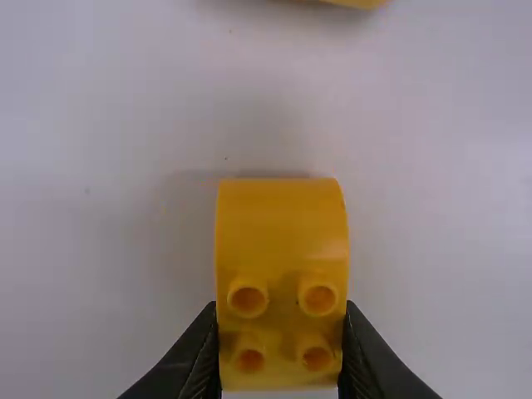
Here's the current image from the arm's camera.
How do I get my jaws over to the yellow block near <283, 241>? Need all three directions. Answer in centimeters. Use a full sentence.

The TCP reaches the yellow block near <283, 241> after a tool-frame translation of 0.2 centimeters right, 3.2 centimeters up and 0.8 centimeters back.

